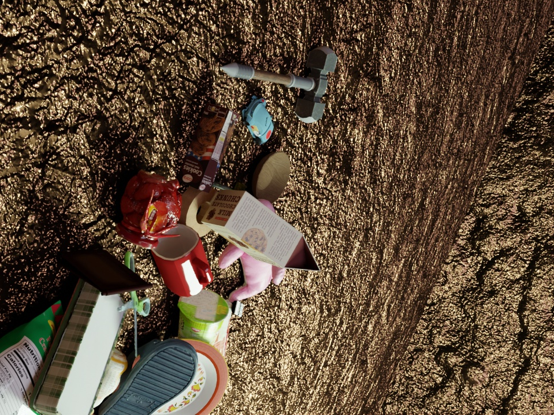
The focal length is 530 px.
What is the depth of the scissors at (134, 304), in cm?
86.5
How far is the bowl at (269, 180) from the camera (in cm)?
108.5
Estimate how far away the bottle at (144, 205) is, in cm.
80.3
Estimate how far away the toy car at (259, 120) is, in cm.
100.7
